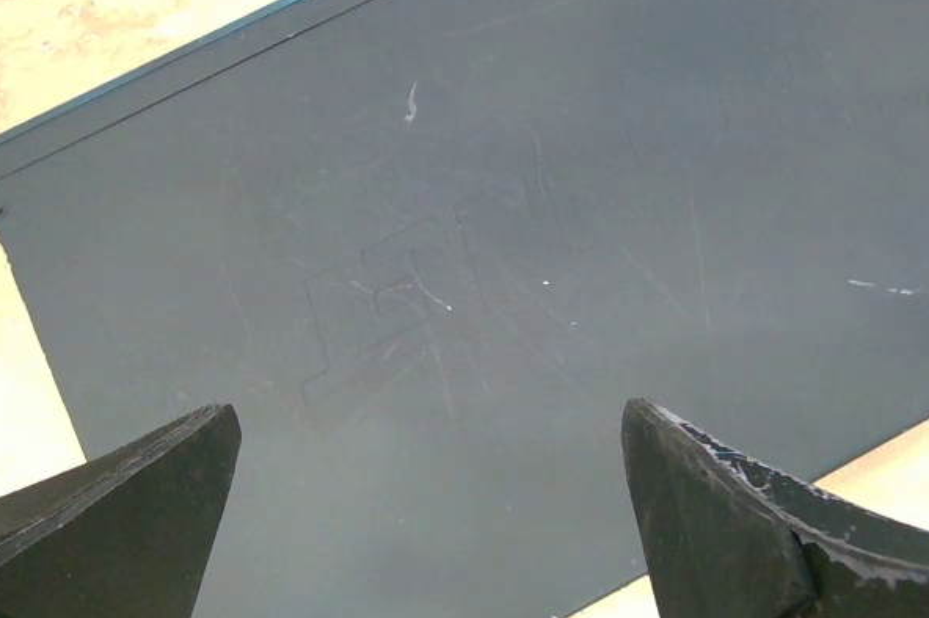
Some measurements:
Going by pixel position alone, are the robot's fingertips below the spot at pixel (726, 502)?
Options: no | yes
no
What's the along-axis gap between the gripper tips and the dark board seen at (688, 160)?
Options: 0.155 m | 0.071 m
0.155 m
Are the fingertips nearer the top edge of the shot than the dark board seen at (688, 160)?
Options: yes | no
no
